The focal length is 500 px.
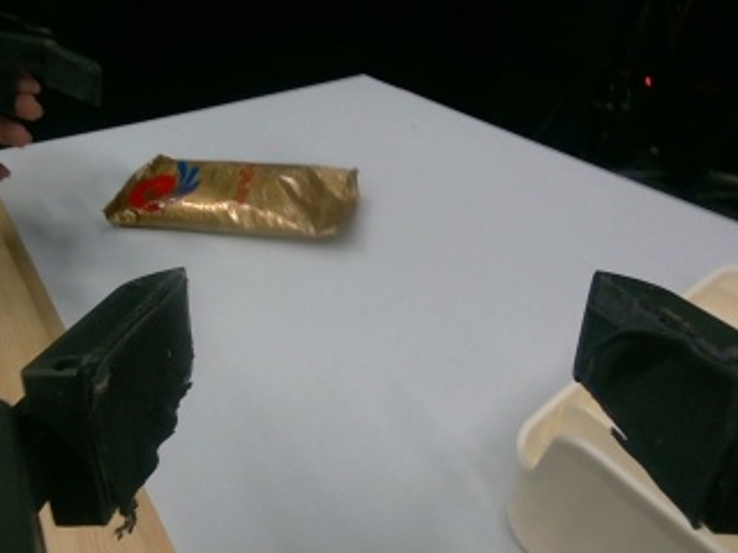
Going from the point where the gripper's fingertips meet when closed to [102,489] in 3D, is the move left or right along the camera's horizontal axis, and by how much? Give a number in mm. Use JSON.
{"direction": "left", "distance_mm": 38}

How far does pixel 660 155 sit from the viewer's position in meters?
1.96

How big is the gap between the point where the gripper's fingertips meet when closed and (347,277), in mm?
247

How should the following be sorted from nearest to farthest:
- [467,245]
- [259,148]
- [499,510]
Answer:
[499,510]
[467,245]
[259,148]

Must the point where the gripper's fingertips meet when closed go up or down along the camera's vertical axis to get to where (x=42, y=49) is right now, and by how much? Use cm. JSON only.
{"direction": "up", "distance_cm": 14.5}

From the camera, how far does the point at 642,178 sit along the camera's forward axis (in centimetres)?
191.9

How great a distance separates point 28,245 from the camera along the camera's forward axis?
1.192ft

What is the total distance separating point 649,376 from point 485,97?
180.8 centimetres

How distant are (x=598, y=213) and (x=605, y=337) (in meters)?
0.40

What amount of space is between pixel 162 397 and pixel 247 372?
0.21 metres

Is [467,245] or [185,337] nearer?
[185,337]

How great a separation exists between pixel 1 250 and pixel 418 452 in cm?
34.6

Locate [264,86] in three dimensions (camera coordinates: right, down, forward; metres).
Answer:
(-0.275, -0.496, 1.287)

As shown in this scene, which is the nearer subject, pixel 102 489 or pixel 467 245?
pixel 102 489

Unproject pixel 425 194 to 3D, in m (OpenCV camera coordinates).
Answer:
(0.051, -0.075, 0.463)

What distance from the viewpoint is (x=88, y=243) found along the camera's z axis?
1.215ft

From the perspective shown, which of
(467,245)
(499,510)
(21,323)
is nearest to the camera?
(499,510)

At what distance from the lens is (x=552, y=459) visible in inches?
6.72

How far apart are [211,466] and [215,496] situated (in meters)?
0.02

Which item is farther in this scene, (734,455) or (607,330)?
(607,330)

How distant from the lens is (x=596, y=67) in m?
1.52

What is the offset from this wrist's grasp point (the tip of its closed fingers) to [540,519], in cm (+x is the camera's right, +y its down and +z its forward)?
(6.3, 8.4, 7.7)

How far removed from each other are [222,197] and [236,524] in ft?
0.81

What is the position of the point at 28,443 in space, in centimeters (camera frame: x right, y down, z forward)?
(-4.5, 2.2, 6.3)

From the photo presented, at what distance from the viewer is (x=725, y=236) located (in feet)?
1.43

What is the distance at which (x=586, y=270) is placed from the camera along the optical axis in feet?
1.26

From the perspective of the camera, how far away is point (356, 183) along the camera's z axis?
420 millimetres
